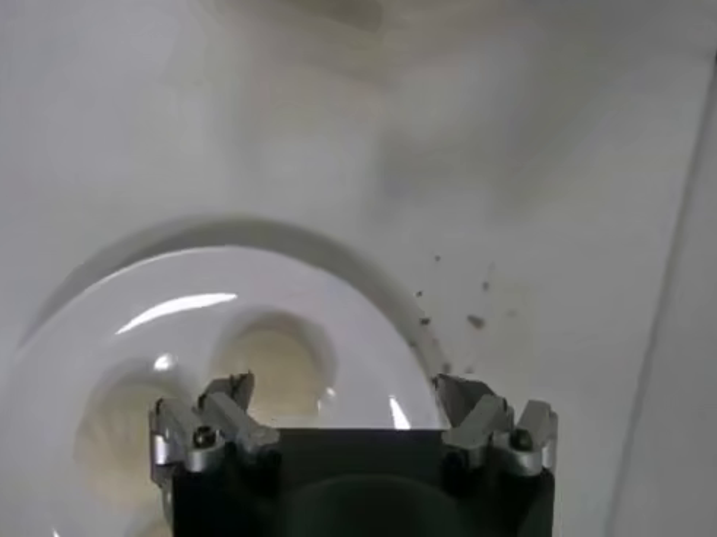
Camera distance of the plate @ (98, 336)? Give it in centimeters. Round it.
I'd say 32 centimeters.
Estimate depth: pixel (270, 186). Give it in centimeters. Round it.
The camera is 36 centimeters from pixel (270, 186).
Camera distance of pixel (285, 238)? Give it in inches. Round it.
Roughly 14 inches from the viewpoint.
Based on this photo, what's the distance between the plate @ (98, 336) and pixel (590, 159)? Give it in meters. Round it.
Around 0.40 meters, point to point.
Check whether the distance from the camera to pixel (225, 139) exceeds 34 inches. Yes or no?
no
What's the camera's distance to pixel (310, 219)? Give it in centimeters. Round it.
I'd estimate 36 centimeters.
